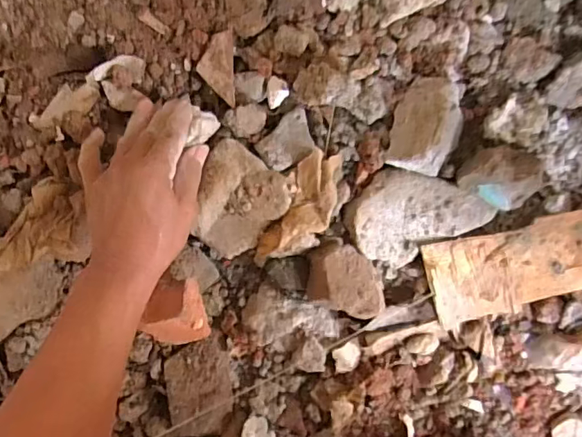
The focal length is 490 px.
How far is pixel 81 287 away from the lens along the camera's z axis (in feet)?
1.014

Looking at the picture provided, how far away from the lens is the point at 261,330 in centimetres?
43.2

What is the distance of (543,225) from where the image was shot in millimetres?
424

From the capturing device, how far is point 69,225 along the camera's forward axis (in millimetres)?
389

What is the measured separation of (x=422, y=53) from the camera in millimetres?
426

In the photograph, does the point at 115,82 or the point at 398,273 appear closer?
the point at 115,82

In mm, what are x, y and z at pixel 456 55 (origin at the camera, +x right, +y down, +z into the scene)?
(131, -131, 423)

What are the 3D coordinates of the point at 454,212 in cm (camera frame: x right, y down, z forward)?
(13.0, -0.4, 42.2)

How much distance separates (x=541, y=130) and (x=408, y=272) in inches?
5.91

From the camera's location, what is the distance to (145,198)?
13.01 inches

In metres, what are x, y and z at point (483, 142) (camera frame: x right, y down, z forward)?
(0.156, -0.062, 0.433)

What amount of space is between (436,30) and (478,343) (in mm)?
256

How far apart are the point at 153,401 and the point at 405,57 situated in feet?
1.206

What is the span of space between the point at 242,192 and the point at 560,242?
0.257 meters

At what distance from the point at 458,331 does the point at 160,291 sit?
24.8 centimetres

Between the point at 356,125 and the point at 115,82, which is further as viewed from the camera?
the point at 356,125

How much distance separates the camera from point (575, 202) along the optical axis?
43.9 cm

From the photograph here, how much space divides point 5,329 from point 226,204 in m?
0.228

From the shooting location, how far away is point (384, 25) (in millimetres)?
414

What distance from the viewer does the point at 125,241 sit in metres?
0.323
